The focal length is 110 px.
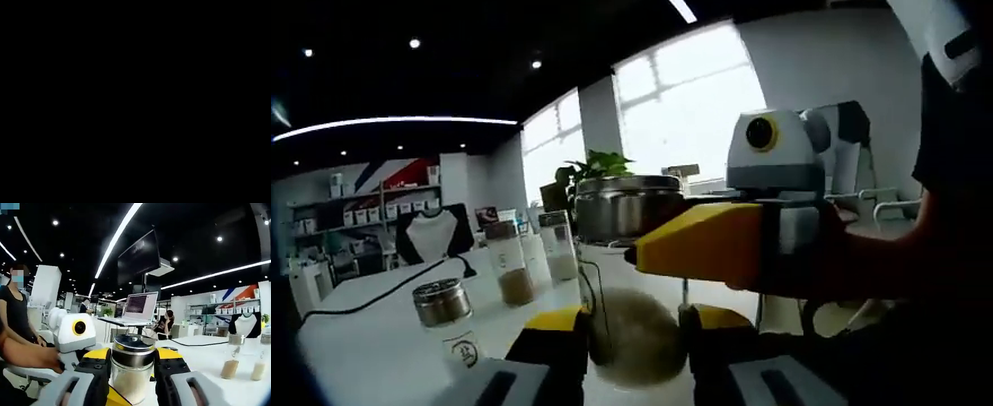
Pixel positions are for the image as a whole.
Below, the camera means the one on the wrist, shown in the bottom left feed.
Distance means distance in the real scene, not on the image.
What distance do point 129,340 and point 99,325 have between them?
196.6cm

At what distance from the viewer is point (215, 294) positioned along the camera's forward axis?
416.1 centimetres

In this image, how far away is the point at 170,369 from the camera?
0.063 m

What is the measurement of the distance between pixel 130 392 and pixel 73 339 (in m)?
0.112

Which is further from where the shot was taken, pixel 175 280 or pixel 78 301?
pixel 78 301

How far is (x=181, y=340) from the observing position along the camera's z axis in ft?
2.442

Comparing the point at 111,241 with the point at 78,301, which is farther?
the point at 78,301

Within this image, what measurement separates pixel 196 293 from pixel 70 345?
232.99 inches

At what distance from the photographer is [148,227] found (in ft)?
6.802

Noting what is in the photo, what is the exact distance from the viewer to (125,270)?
100.1 cm

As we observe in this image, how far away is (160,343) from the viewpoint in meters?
0.615

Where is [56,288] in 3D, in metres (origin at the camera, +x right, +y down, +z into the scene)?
(-3.823, -0.761, 4.033)

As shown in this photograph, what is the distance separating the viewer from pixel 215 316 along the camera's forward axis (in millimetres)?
3888

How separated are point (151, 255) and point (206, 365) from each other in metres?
0.726

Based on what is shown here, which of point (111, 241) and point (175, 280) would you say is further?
point (175, 280)

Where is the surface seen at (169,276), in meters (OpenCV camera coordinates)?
(1.496, -1.227, 4.430)

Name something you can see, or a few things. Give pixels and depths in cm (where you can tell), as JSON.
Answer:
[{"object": "white table", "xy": [213, 361], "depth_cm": 27.9}, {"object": "seated person", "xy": [16, 311]}, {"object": "seasoning bottle", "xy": [132, 374], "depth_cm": 8.7}, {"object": "laptop", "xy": [139, 307], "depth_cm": 87.0}]

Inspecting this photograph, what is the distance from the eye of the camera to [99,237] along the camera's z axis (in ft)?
8.011
